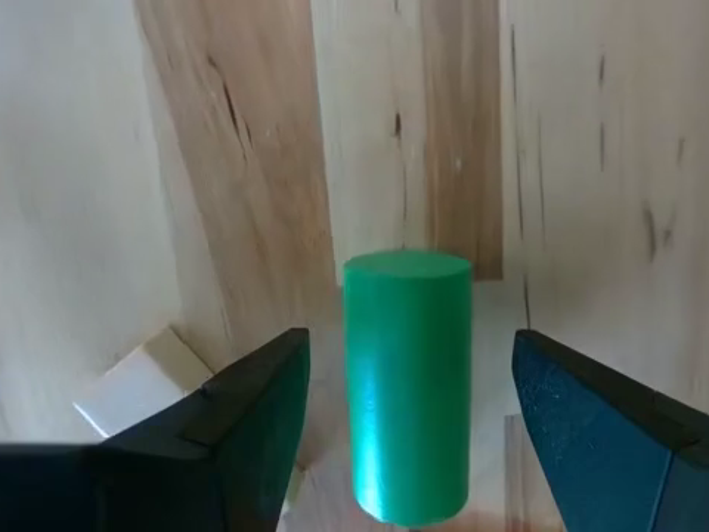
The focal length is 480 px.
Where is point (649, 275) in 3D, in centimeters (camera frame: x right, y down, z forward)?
(7.5, 0.2, 11.7)

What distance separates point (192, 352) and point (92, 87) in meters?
0.074

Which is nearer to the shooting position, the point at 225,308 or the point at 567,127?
the point at 567,127

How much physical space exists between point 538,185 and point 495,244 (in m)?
0.018

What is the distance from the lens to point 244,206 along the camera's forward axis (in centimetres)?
12.6

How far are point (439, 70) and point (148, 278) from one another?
0.094 meters

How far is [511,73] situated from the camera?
0.111m

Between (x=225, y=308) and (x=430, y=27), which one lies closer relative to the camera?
(x=430, y=27)

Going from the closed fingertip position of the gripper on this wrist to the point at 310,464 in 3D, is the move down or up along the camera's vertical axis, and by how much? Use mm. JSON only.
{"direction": "down", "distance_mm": 39}

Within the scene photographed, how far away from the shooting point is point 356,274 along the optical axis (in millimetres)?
105

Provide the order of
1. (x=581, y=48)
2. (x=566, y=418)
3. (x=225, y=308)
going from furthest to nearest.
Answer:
(x=225, y=308)
(x=581, y=48)
(x=566, y=418)

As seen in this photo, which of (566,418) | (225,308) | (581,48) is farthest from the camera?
(225,308)

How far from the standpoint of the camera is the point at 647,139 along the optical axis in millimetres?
110

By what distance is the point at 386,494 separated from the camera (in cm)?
11.0

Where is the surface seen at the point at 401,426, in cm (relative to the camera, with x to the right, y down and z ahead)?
(1.0, 3.6, 10.5)

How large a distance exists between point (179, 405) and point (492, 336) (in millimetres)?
83

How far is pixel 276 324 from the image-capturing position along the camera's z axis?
0.435 ft

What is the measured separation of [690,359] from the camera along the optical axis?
12.0cm

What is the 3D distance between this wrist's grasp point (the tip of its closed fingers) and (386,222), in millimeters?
35

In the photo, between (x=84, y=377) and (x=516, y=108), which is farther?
(x=84, y=377)

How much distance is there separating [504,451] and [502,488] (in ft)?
0.040

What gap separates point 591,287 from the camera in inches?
4.70

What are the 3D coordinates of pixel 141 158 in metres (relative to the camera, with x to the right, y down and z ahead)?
(-0.055, -0.028, 0.127)

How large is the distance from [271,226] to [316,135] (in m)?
0.026

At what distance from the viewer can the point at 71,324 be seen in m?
0.140

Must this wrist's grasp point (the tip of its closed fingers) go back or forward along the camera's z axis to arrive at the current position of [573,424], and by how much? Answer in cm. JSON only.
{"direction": "back", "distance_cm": 2.9}

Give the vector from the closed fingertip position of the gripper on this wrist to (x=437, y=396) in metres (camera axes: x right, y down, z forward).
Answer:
(0.003, 0.009, -0.004)
